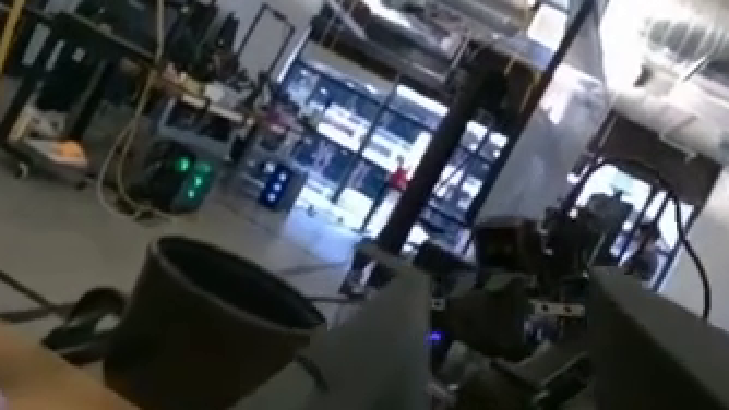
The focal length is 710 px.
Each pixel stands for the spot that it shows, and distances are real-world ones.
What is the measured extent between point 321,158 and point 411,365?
5398 millimetres

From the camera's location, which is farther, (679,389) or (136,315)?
(136,315)

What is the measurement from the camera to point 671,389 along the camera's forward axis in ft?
0.248

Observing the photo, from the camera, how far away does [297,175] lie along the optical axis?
18.088ft

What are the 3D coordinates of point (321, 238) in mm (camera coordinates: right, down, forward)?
(-314, 257, 5563)

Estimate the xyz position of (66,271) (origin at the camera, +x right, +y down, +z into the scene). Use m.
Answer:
(-1.312, 0.291, 3.303)

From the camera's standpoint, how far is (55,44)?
4438mm

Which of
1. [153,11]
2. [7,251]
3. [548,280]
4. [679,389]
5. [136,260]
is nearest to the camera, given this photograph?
[679,389]

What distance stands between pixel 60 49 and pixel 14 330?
14.146 feet

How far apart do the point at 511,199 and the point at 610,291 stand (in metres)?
1.194

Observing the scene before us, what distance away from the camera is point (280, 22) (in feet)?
17.763

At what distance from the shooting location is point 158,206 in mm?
4986

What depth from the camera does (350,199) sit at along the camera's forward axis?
5440 mm

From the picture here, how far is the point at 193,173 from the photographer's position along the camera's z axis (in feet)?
16.843

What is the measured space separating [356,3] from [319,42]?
0.422 meters

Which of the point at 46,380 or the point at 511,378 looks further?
the point at 511,378

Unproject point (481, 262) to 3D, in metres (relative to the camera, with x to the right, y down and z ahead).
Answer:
(0.111, 0.054, 0.662)

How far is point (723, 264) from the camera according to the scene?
4.937 metres

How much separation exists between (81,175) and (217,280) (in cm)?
418.2

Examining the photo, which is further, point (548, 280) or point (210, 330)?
point (548, 280)

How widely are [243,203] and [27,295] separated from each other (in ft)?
9.234

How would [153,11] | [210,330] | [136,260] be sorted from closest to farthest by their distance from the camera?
1. [210,330]
2. [136,260]
3. [153,11]

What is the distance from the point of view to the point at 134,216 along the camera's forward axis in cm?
464.9
